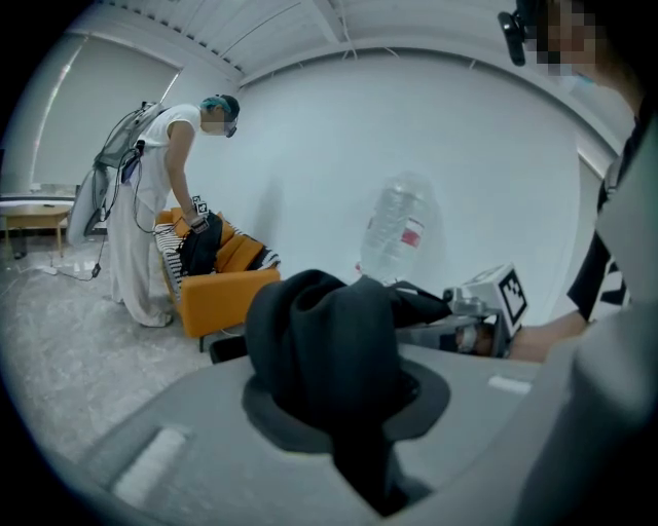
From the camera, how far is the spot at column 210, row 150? About 1797 millimeters from the camera.
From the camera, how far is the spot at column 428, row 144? About 702 millimeters from the camera.
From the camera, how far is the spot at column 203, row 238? About 823 millimeters from the camera.
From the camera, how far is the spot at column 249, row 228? About 1311 millimeters from the camera.
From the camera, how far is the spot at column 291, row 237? About 1119 millimeters from the camera.
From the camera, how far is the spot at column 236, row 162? About 1440 millimeters from the camera.
